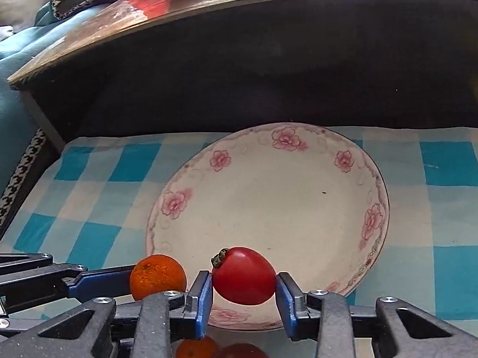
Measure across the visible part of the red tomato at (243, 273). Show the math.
Real size ≈ 2.5 cm
Edges: (243, 247), (243, 305)
Size in pixels = 305 - 247 = 58 px
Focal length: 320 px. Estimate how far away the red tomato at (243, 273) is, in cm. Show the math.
Distance = focal length × real size / size in pixels = 320 × 2.5 / 58 = 13.8 cm
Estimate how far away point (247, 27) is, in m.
0.237
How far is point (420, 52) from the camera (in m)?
0.215
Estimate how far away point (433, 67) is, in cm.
22.1
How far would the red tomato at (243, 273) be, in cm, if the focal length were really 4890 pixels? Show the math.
Distance = focal length × real size / size in pixels = 4890 × 2.5 / 58 = 210.8 cm
